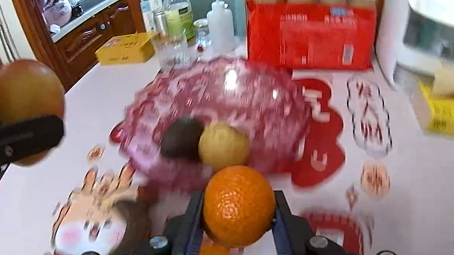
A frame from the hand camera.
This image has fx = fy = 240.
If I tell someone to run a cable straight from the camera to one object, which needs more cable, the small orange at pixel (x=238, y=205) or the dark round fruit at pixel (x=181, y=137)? the dark round fruit
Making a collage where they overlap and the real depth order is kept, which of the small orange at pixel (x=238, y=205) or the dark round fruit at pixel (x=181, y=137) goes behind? the dark round fruit
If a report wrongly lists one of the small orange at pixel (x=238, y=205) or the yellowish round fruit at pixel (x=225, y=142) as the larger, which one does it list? the small orange
